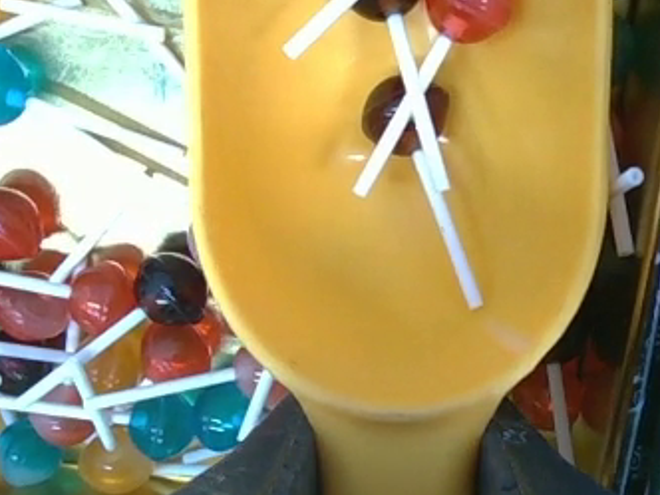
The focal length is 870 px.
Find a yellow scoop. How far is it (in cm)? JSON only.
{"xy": [398, 366], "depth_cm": 12.1}
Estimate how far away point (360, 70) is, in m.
0.14
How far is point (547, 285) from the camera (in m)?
0.13
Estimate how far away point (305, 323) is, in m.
0.13
